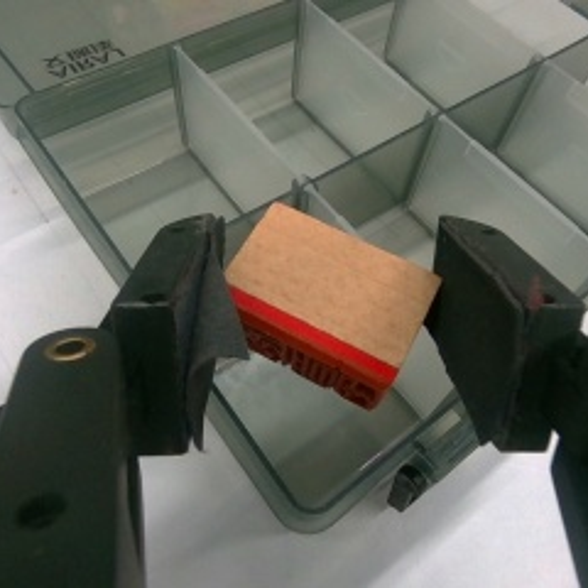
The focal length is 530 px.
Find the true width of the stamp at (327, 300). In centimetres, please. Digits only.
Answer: 3.8
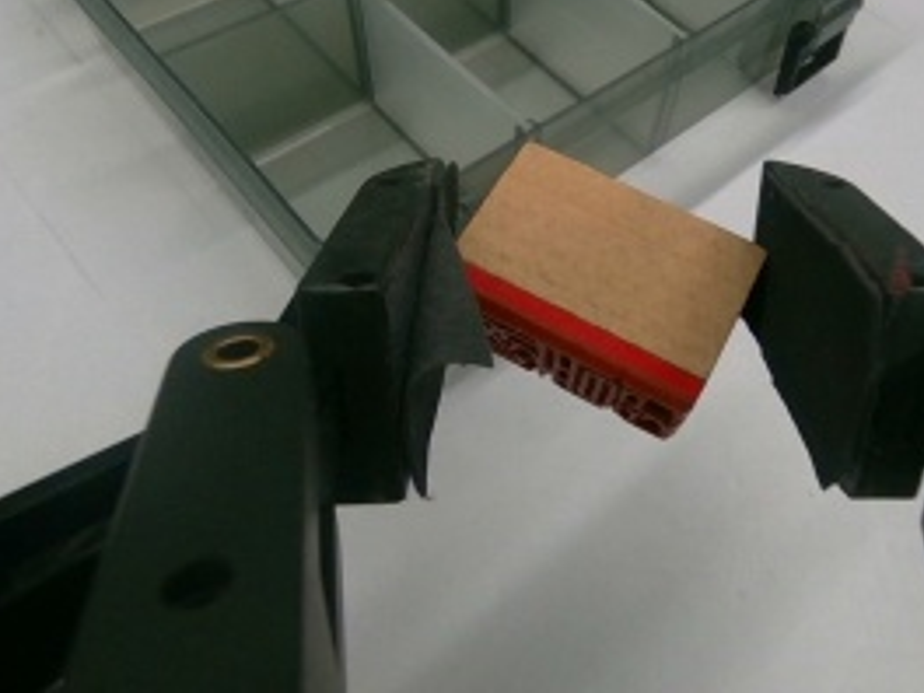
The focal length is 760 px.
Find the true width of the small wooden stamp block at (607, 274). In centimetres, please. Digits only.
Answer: 3.8
